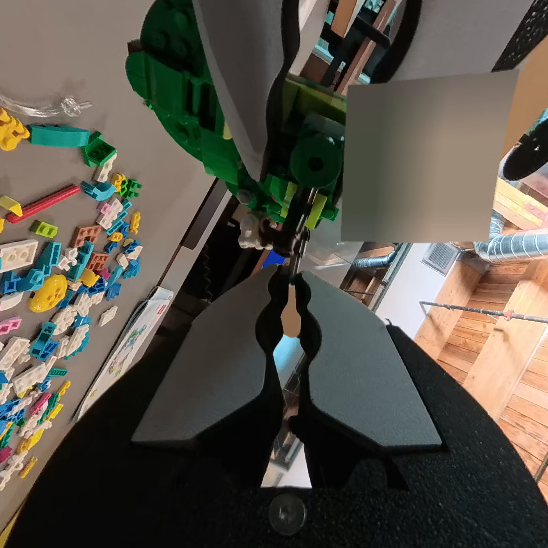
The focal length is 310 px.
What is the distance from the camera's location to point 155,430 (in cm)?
6.4

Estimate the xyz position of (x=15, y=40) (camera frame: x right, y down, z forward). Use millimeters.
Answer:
(-101, -91, 138)

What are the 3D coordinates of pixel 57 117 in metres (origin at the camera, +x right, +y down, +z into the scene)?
(-0.110, -0.079, 0.176)

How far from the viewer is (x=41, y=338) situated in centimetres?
25.4

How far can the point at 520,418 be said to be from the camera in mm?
2541

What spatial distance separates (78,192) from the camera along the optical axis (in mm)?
218

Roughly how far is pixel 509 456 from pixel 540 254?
313.5cm

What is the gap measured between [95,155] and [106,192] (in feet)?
0.11

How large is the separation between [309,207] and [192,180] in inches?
13.16

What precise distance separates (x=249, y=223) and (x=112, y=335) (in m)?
0.36

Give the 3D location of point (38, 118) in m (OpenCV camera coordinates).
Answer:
(-0.112, -0.073, 0.165)

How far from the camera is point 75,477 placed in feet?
0.19

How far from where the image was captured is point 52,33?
0.495 ft

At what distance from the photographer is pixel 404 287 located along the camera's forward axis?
4.06 meters

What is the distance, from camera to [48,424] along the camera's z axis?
0.35 m

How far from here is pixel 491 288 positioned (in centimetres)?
371.8

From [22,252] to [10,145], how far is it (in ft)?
0.21
